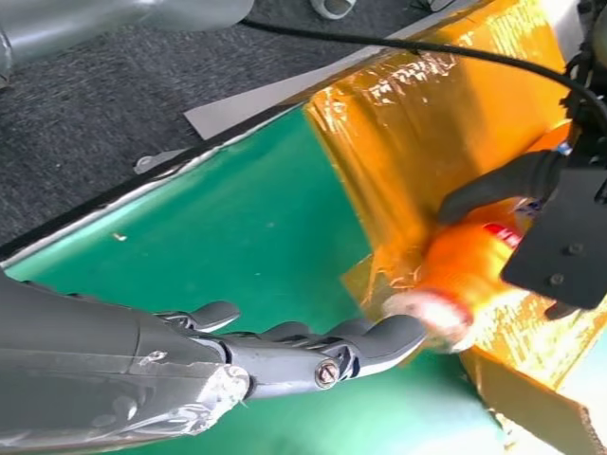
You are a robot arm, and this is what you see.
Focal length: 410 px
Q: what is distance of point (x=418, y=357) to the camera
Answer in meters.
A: About 0.305 meters.
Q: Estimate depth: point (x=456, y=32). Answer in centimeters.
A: About 32.7 centimeters.
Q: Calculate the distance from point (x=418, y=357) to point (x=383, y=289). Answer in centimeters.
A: About 6.5 centimeters.
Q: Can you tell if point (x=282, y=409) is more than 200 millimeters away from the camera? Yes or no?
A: Yes.
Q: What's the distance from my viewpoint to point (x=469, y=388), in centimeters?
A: About 33.3 centimeters.
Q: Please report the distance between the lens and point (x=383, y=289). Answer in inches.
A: About 11.2 inches.
